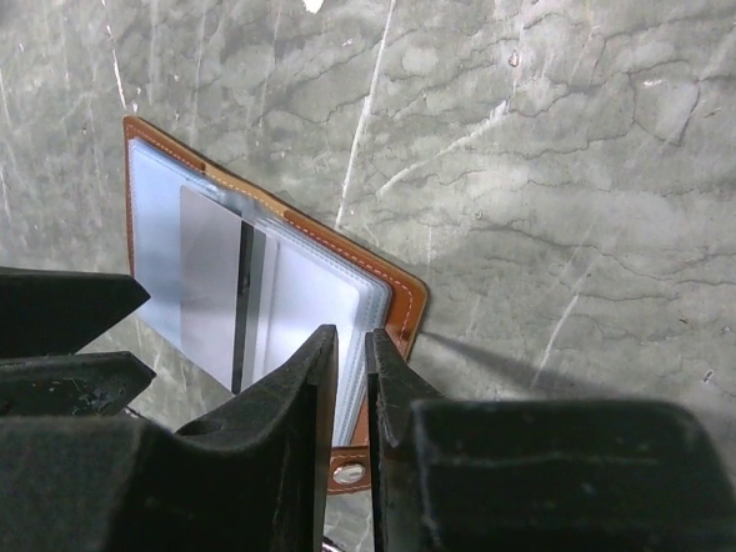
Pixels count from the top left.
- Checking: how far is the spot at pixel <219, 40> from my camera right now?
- 6.6in
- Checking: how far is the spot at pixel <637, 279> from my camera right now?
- 4.4in
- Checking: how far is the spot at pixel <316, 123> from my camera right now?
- 6.1in
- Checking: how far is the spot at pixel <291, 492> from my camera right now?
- 2.9in
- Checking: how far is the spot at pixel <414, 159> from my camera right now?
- 5.4in
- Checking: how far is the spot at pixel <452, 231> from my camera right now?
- 5.4in
